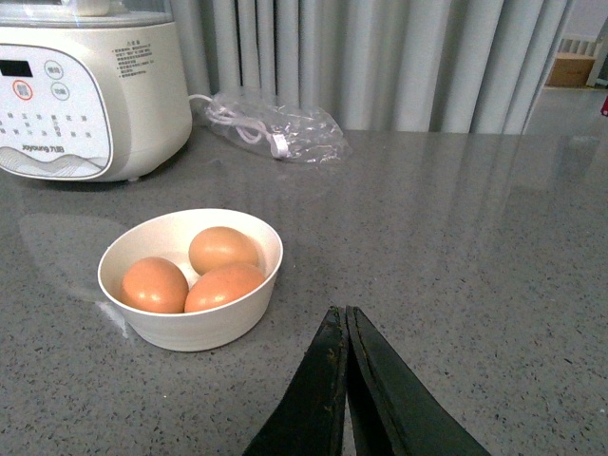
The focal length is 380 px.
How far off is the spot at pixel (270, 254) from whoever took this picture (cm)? 28
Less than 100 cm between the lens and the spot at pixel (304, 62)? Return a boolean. true
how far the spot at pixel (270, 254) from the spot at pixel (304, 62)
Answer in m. 0.43
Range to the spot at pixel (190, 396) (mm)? 214
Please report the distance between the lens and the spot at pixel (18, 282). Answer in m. 0.29
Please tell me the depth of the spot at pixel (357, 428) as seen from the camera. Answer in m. 0.08
